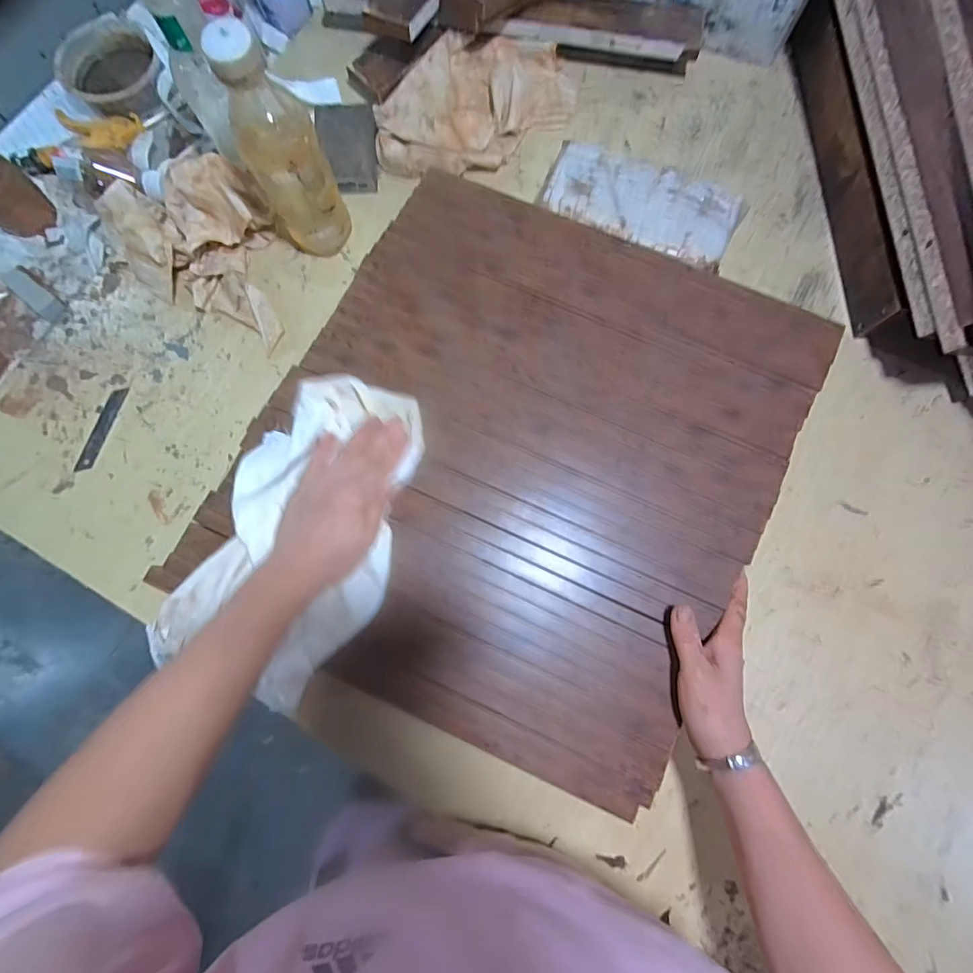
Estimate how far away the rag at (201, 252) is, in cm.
49.5
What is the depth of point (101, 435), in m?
0.49
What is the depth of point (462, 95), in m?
0.53
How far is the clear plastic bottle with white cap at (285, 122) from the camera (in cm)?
42.8
